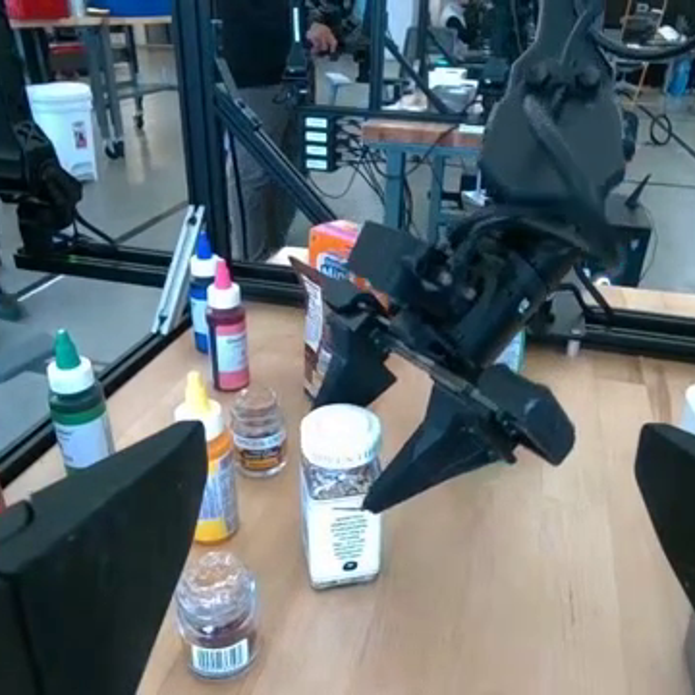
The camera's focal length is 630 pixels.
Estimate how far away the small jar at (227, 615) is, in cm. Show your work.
Actual size ≈ 3.9 cm
Opposite edges: (178, 615), (257, 615)
Size in pixels = 257 - 178 = 79 px
Depth = focal length · actual size / size in pixels = 630 · 3.9 / 79 = 31.1 cm
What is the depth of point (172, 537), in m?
0.092
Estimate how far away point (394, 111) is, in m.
2.017
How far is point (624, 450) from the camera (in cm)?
50.6
